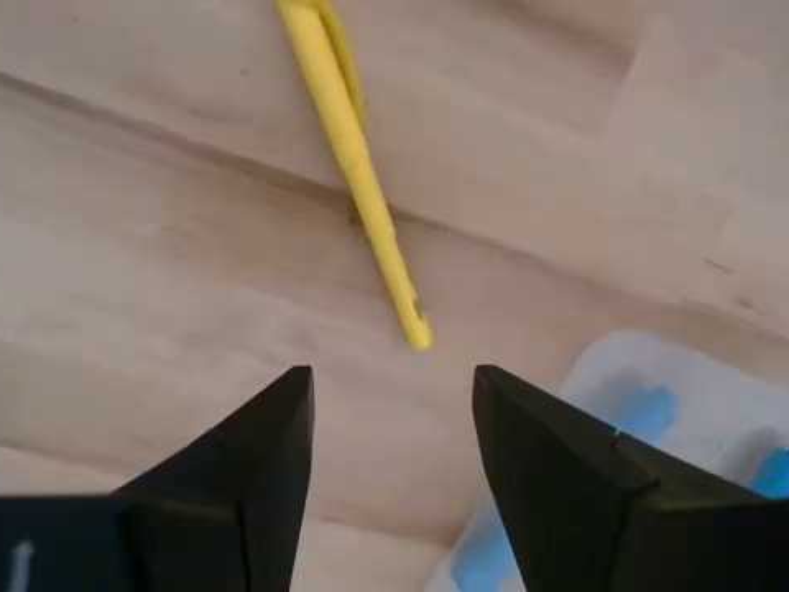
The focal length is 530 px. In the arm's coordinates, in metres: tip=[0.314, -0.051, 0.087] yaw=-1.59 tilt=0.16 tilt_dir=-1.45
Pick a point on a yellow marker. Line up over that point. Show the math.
Yellow marker: pixel (314, 27)
Going straight down, the gripper lands at: (337, 269)
Gap right in the picture: about -0.008 m
Gap up in the picture: about 0.082 m
Picture right, in the arm's axes = (cos(yaw), sin(yaw)) = (cos(-1.59), sin(-1.59)) = (-0.019, -1.000)
Picture up, in the arm's axes = (-sin(yaw), cos(yaw)) = (1.000, -0.019)
Move = gap right * picture right + gap up * picture up = -0.008 * (-0.019, -1.000) + 0.082 * (1.000, -0.019) = (0.082, 0.006) m
New position = tip + move = (0.314, -0.051) + (0.082, 0.006) = (0.396, -0.045) m
Distance to move = sqrt(0.082^2 + 0.006^2) = 0.082 m
Lined up before moving (within 0.02 m)? 0.082 >= 0.02, so no
